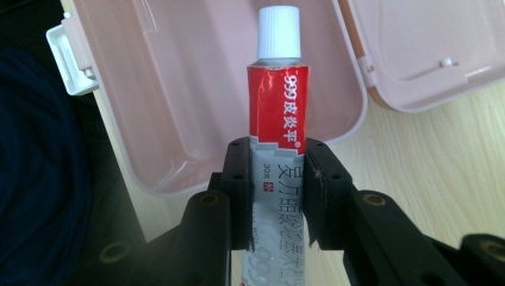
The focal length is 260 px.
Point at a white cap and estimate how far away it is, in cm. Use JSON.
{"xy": [279, 17], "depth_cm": 8.3}
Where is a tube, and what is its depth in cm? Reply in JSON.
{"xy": [278, 74], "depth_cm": 8.2}
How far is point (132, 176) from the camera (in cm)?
16.1
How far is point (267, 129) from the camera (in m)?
0.088
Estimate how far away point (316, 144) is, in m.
0.101
